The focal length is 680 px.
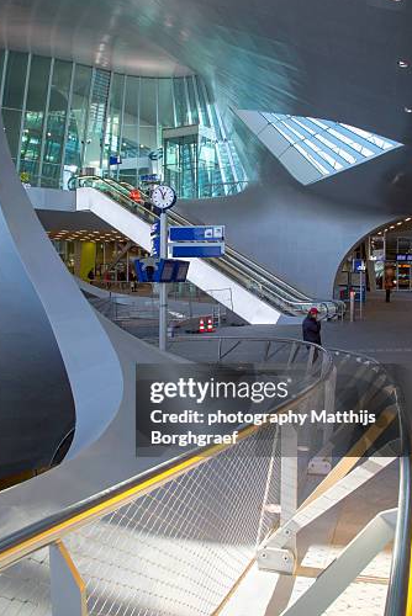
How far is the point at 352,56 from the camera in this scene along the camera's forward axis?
14180mm

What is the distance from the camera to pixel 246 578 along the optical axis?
390 cm

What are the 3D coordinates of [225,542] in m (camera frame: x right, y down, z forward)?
(0.11, 1.36, 3.99)

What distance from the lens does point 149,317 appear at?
80.4ft

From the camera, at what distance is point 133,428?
29.4ft

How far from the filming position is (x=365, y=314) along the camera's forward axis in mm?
29942

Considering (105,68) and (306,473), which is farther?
(105,68)

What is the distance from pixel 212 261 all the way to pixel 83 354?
16216 millimetres

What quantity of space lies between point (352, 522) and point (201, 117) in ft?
132

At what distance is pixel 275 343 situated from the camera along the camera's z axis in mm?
13513

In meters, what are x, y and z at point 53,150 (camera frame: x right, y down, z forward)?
(-8.98, -9.27, 39.58)

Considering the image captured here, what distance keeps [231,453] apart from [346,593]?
46.9 inches

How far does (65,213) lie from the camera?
116ft

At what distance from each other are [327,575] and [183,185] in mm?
41576

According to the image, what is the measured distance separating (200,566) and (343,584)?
4.56 ft

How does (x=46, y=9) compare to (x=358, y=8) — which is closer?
(x=358, y=8)

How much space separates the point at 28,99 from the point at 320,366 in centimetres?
3539

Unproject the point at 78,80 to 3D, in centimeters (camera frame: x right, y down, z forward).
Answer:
(-743, -1325, 3900)

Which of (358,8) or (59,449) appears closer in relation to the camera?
(358,8)

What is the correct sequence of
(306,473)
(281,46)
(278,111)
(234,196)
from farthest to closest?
(234,196) → (278,111) → (281,46) → (306,473)

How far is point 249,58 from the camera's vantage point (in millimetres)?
16986

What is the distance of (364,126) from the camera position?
2024cm

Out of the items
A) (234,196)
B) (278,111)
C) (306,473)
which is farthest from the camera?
(234,196)
